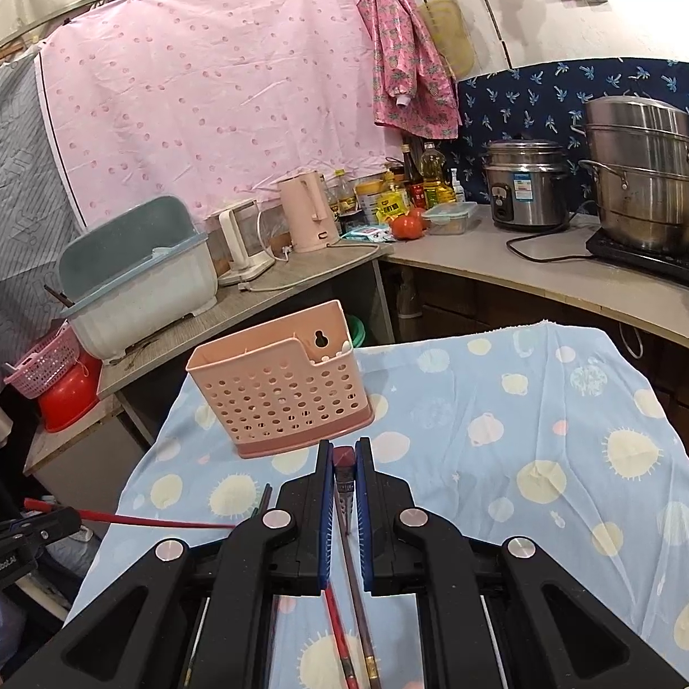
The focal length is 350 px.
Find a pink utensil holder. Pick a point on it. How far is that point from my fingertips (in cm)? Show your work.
Where the fingertips would meet: at (348, 461), depth ≈ 12.9 cm
Pink utensil holder: at (266, 382), depth ≈ 37.3 cm
Forward = object depth − fingertip depth = 37.3 − 12.9 = 24.4 cm
Right of the fingertips ≈ -8.7 cm
Down from the fingertips ≈ -1.9 cm
Straight-line distance = √(forward² + right² + down²) = √(24.4² + (-8.7)² + (-1.9)²) = 26.0 cm
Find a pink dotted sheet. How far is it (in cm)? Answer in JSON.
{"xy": [201, 96], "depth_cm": 74.7}
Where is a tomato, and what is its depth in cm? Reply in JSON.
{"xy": [406, 227], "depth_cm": 94.8}
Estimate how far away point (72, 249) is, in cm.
64.1
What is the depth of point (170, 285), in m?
0.713
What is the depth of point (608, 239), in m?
0.565
